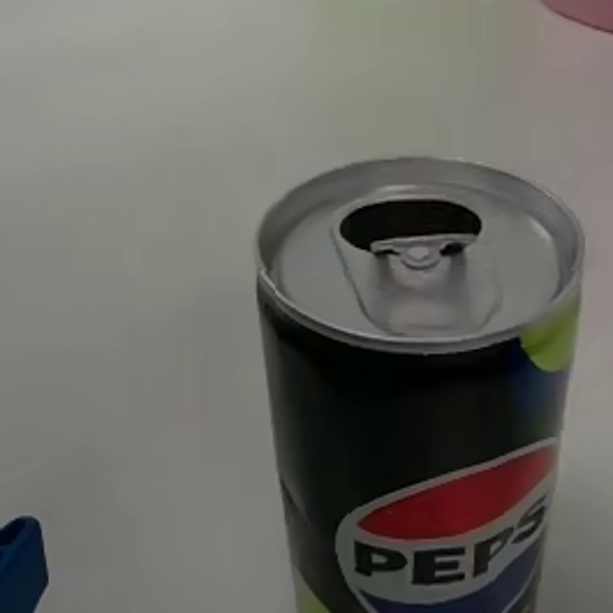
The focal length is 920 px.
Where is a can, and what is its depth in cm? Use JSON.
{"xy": [424, 433], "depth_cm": 13.4}
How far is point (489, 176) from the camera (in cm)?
16.1
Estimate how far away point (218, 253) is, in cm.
32.0
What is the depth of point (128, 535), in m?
0.22
